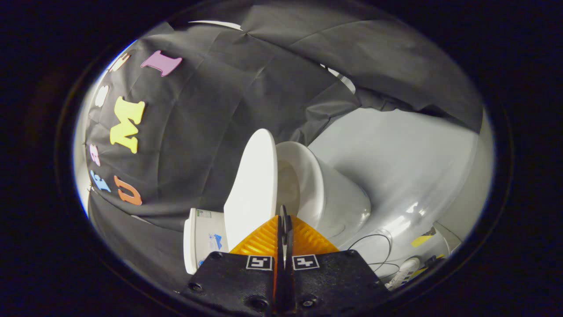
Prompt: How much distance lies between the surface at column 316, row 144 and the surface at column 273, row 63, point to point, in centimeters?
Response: 68.0 centimeters

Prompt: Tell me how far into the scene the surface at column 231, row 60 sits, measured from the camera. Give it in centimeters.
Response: 56.1 centimeters

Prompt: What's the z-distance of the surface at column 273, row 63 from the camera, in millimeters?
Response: 644 millimeters

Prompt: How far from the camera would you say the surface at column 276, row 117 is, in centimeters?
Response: 94.0 centimeters

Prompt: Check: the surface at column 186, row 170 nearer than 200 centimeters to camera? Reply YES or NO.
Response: YES

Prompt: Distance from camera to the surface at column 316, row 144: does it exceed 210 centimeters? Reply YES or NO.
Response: NO

